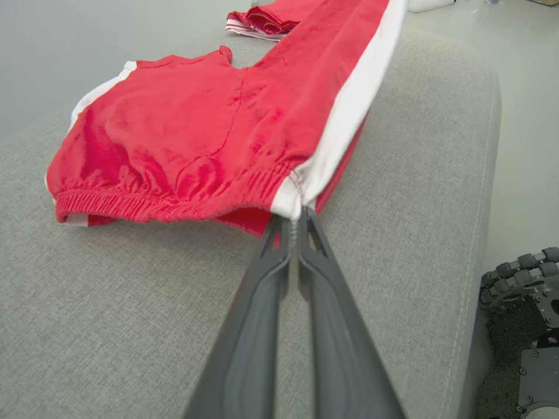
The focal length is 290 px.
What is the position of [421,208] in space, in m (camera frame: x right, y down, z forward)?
(0.120, -0.001, 0.236)

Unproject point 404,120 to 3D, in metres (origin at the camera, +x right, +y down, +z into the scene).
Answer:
(0.137, -0.097, 0.303)

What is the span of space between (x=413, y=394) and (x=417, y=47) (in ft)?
1.521

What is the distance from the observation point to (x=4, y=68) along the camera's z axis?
505 millimetres

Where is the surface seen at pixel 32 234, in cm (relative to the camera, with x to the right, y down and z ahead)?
(-18.5, 1.9, 21.1)

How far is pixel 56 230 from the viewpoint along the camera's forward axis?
0.212 meters

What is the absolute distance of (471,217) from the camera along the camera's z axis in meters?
0.239

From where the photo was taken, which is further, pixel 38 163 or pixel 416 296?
pixel 38 163

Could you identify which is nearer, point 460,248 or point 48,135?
point 460,248

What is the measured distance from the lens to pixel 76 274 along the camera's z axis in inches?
7.45

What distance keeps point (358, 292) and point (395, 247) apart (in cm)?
4.9

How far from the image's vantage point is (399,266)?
0.203m

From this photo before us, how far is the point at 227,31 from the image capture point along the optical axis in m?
0.466

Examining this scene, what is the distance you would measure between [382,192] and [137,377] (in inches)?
8.42

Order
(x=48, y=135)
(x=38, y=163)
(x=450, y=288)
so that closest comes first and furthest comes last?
1. (x=450, y=288)
2. (x=38, y=163)
3. (x=48, y=135)

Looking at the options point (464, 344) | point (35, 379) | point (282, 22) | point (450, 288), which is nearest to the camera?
point (35, 379)

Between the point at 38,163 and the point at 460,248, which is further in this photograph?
the point at 38,163

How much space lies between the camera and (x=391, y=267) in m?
0.202

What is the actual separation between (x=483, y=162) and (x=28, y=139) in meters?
0.482

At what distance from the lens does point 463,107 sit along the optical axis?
1.097ft

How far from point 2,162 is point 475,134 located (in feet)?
1.639

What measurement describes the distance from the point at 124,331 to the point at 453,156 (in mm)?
315

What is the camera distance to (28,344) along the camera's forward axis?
16.3 cm
